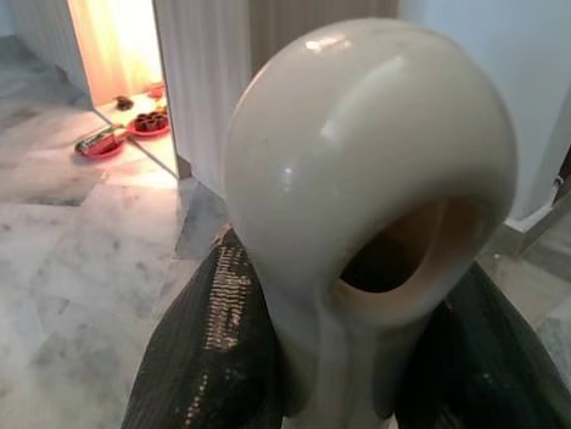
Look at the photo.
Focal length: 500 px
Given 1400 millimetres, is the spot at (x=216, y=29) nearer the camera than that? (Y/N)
Y
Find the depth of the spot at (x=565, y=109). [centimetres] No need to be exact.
Somewhere near 105 centimetres.
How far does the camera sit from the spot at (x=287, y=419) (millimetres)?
The depth is 82 millimetres.
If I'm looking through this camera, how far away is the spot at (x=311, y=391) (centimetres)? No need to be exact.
About 7 centimetres.
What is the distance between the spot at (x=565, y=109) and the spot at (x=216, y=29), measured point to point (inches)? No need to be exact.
They're about 30 inches apart.
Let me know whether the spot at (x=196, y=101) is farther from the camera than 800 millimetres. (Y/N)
Y
